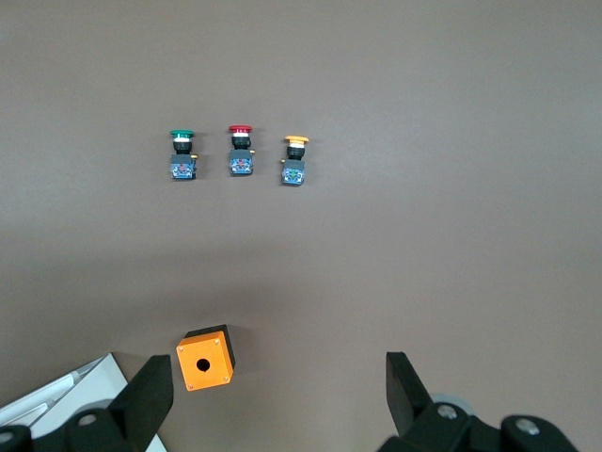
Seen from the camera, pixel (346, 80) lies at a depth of 60.5cm.
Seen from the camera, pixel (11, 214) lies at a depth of 61.5cm.
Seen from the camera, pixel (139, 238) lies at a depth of 62.6cm.
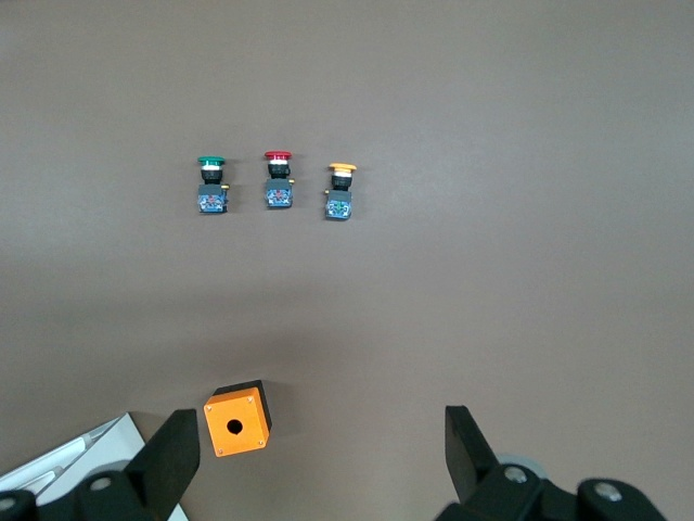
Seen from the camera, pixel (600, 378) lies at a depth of 66.3cm.
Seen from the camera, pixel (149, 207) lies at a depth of 61.6cm.
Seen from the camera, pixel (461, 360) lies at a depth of 65.4cm.
